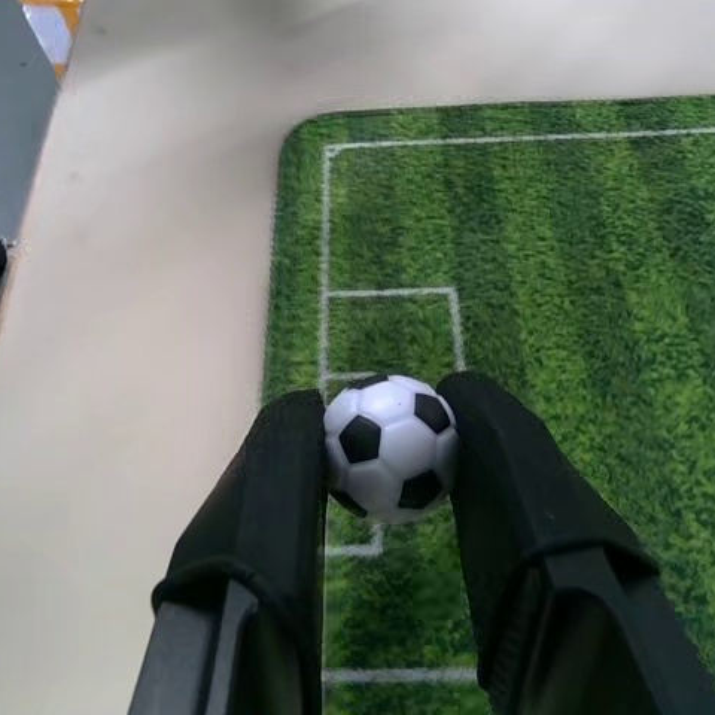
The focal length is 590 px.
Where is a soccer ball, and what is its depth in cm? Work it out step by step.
Location: (389, 447)
Opposite edges: (385, 375), (400, 523)
Span in pixels = sqrt((400 - 385)**2 + (523 - 375)**2) = 149 px
Real span ~ 2.2 cm
Depth = focal length * real span / span in pixels = 590 * 2.2 / 149 = 8.7 cm
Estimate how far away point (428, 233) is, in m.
0.150
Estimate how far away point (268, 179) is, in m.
0.162
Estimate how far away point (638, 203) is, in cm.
15.1
